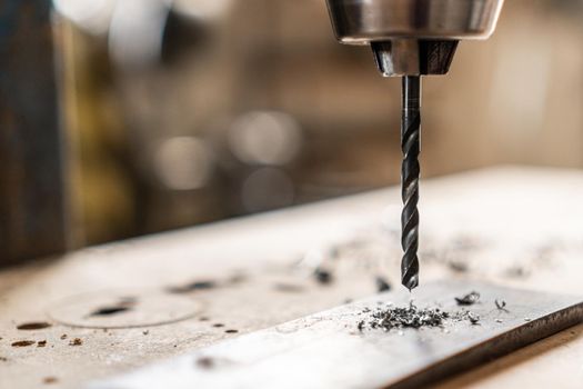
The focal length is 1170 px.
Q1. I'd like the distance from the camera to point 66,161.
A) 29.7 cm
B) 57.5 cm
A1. B)

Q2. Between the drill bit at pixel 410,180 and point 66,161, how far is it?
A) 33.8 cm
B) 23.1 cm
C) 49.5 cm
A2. B)

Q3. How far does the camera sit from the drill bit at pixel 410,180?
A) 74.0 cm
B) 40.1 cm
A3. B)

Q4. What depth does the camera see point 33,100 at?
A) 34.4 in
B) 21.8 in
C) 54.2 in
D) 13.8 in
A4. B)

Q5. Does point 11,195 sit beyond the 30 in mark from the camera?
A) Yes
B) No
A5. B)

